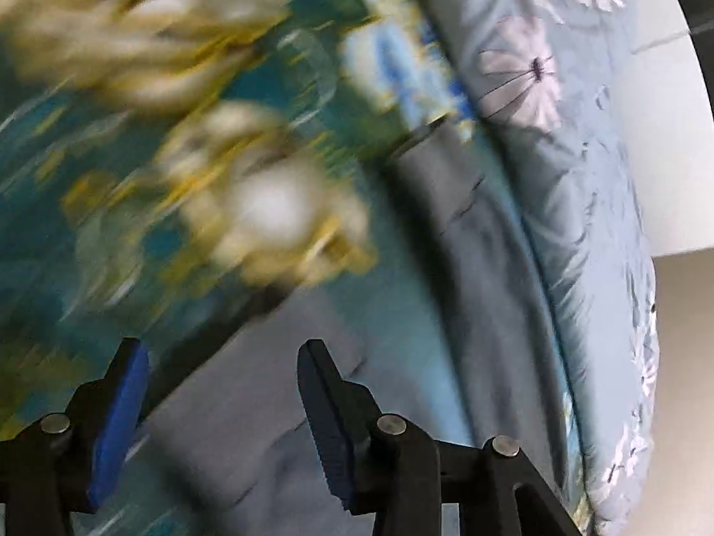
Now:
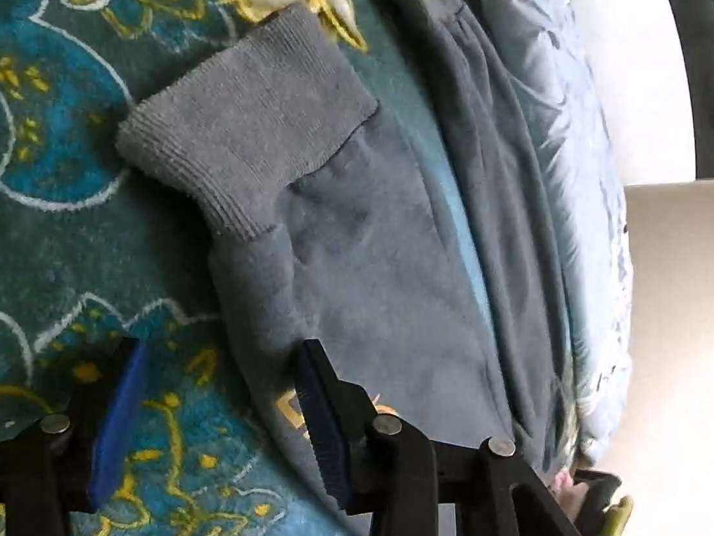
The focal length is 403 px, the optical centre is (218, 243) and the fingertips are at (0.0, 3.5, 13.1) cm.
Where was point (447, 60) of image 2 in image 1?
[454, 260]
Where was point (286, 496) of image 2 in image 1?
out of view
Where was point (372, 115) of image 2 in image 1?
[361, 363]
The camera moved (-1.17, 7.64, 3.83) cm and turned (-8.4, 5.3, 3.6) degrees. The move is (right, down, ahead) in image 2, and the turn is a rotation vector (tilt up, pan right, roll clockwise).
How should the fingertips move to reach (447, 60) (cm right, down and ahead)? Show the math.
In image 1: (454, 260)
Lens distortion: too large to triangulate
Depth ~ 19.6 cm
Right of the camera ~ 13.9 cm
Down from the camera ~ -11.1 cm
From the fingertips = (right, down, depth) - fingertips = (13.9, -11.1, 19.6) - (0.0, 3.5, 13.1) = (13.9, -14.6, 6.5) cm
Between the fingers? no
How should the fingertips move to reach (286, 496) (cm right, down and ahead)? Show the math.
In image 1: out of view, so can't triangulate
Depth ~ 14.1 cm
Right of the camera ~ 2.8 cm
Down from the camera ~ 10.4 cm
From the fingertips = (right, down, depth) - fingertips = (2.8, 10.4, 14.1) - (0.0, 3.5, 13.1) = (2.8, 6.9, 1.0) cm
Between the fingers? no
